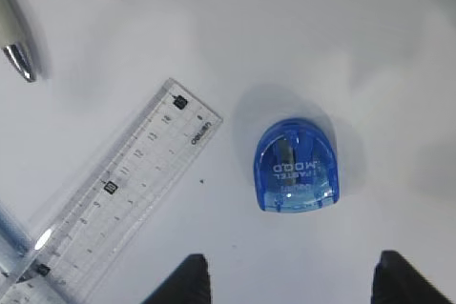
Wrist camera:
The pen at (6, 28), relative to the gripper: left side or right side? left
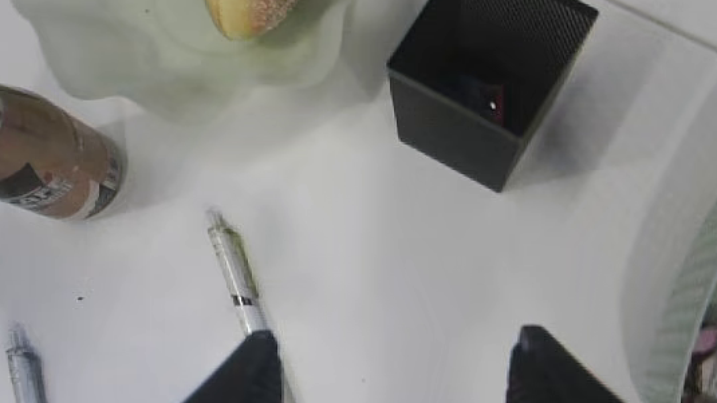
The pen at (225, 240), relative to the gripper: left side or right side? left
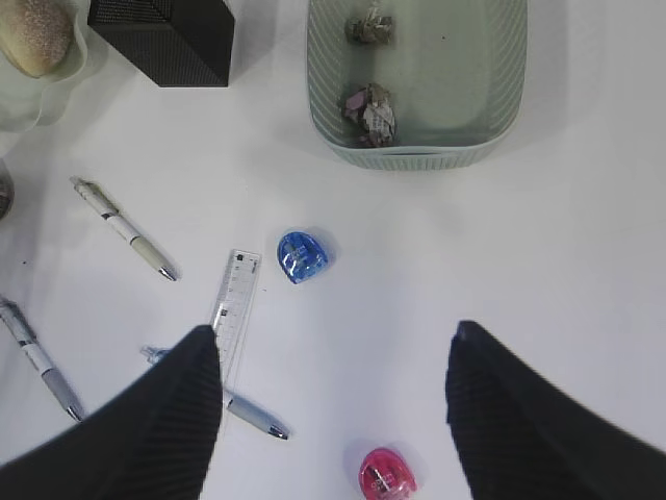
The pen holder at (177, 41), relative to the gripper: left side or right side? left
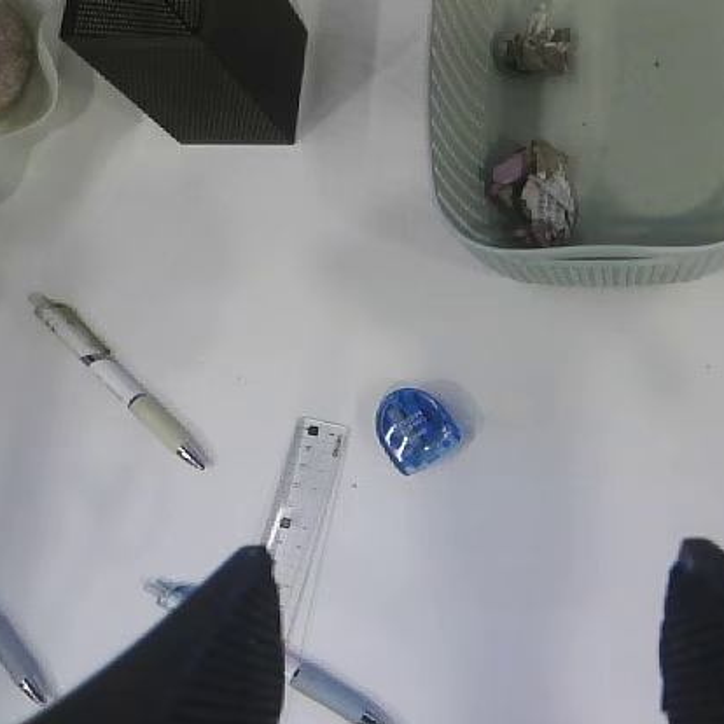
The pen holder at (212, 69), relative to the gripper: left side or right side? left
